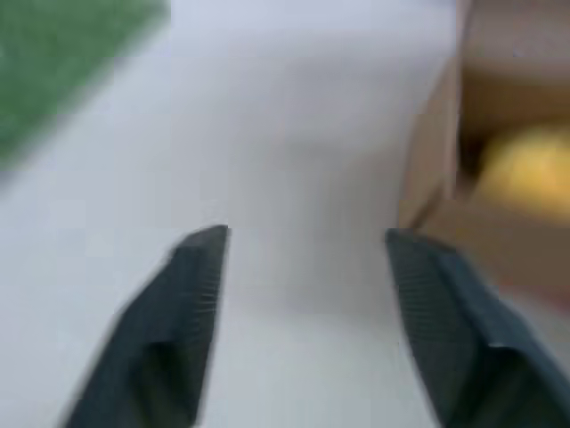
Q1. Tell me how far into the scene the point at 85,72 sits, measured from the camera. No need to be exact.
A1. 28 cm.

Q2. Depth reading at the point at 477,291? No need to be exact.
A2. 6 cm.

Q3. How far into the scene is the point at 479,304, counting from the camera? No need to be exact.
A3. 6 cm.

Q4. How far into the scene is the point at 74,130, counting from the camera? No need to be exact.
A4. 24 cm.

Q5. Report the point-to-point distance between the point at 479,304 and the point at 85,72. No need to be exact.
A5. 32 cm.

Q6. how far is the point at 74,130 from the point at 457,309 in real life
No need to be exact.
A6. 27 cm.

Q7. the depth at the point at 457,309? No need to be exact.
A7. 6 cm.

